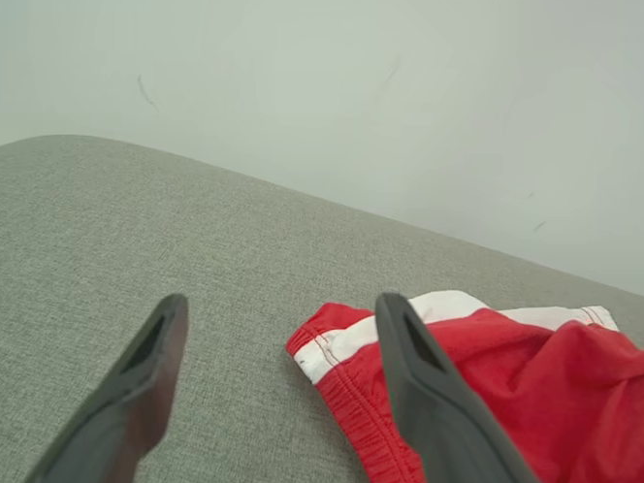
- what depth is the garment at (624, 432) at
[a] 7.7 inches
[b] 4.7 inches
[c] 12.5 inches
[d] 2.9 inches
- [a]
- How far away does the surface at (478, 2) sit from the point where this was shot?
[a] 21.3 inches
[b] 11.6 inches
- [a]
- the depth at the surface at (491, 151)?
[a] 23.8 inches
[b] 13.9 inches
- [a]
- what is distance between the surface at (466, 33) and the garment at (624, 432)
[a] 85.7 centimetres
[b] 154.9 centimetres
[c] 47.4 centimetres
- [c]
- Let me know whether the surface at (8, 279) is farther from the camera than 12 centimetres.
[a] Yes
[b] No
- [a]
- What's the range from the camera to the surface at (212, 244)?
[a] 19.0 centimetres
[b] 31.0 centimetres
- [b]
